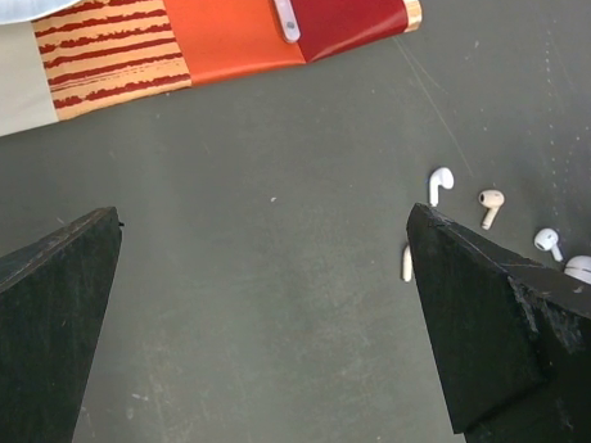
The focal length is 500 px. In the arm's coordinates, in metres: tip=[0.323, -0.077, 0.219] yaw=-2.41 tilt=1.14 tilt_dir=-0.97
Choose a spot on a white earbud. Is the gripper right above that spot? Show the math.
White earbud: at (441, 177)
Spot straight below the gripper: (183, 256)
Gap right in the image ≈ 0.201 m
Gap up in the image ≈ 0.064 m
Image right, in the arm's axes = (cos(yaw), sin(yaw)) = (cos(-2.41), sin(-2.41)) = (-0.744, -0.668)
Image up, in the arm's axes = (-sin(yaw), cos(yaw)) = (0.668, -0.744)
Move = gap right · image right + gap up · image up = 0.201 · (-0.744, -0.668) + 0.064 · (0.668, -0.744) = (-0.107, -0.182) m
Goal = tip + move = (0.323, -0.077) + (-0.107, -0.182) = (0.216, -0.259) m
Length of the move = √((-0.107)² + (-0.182)²) = 0.211 m
Lined up (within 0.02 m)? 0.211 ≥ 0.02, so no
